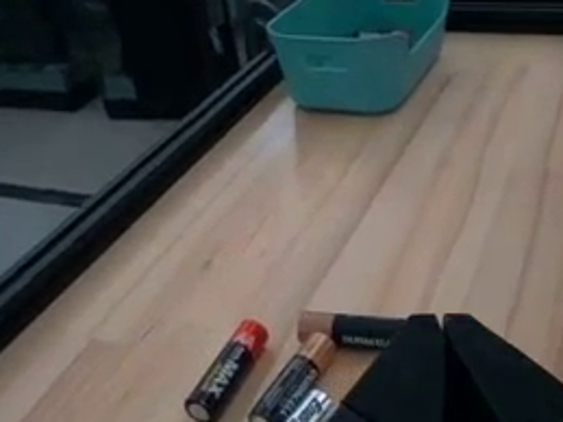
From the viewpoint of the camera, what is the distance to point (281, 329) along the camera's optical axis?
0.325 metres

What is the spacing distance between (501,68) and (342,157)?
170mm

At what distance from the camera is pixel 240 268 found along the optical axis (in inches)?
14.60

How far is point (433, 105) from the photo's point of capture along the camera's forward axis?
1.619 feet

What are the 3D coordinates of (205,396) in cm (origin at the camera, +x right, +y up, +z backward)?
(-2.9, -7.3, -28.2)

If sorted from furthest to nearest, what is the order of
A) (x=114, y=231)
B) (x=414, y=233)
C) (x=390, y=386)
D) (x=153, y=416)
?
1. (x=114, y=231)
2. (x=414, y=233)
3. (x=153, y=416)
4. (x=390, y=386)

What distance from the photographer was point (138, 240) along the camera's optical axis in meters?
0.410

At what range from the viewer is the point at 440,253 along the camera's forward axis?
352mm

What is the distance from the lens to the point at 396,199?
0.400m

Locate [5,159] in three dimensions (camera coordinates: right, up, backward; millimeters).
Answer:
(-921, 171, -2510)

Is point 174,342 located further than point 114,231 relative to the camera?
No

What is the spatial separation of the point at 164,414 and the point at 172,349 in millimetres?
39

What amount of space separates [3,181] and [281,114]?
6.690ft

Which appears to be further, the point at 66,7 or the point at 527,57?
the point at 66,7

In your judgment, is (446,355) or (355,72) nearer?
(446,355)

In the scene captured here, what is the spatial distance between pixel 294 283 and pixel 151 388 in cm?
8.6

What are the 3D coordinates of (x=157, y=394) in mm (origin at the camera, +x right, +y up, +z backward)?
(-51, -78, -305)

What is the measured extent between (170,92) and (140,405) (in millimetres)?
2344

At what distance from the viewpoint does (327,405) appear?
270mm

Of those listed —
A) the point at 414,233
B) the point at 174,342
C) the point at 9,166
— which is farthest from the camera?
the point at 9,166

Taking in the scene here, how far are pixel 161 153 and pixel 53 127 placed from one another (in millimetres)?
2364

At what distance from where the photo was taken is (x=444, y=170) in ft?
1.369

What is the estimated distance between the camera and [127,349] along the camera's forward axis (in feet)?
1.093
